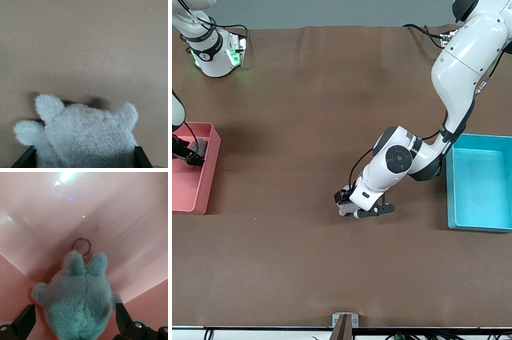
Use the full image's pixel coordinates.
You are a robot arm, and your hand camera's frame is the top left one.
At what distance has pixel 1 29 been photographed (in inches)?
5.67

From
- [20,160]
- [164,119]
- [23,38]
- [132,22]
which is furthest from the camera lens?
[164,119]

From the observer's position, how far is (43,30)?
0.15 metres

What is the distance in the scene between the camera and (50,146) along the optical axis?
13.5cm

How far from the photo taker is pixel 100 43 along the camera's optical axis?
16.7 centimetres

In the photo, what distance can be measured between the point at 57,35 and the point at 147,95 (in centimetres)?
11.7

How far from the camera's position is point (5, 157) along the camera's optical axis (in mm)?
157

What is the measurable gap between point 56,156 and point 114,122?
5.3cm

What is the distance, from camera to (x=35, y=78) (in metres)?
0.15

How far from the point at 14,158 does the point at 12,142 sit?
0.02m

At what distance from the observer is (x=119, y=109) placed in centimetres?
14.6

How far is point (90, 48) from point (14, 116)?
95 millimetres

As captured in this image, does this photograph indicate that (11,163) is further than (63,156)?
Yes

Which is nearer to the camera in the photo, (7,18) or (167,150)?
(7,18)

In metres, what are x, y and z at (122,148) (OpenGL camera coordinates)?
(0.030, -0.051, -0.129)

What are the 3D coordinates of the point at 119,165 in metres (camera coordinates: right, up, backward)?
(0.028, -0.064, -0.125)

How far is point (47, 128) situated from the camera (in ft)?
0.45
